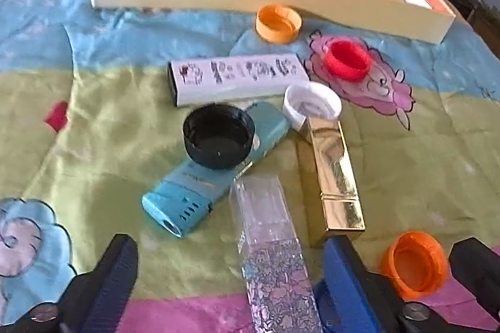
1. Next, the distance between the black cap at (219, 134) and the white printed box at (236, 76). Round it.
5 centimeters.
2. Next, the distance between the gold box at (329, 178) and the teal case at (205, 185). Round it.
5 centimeters.
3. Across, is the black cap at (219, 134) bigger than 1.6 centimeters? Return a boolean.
True
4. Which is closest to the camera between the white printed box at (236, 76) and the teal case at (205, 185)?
The teal case.
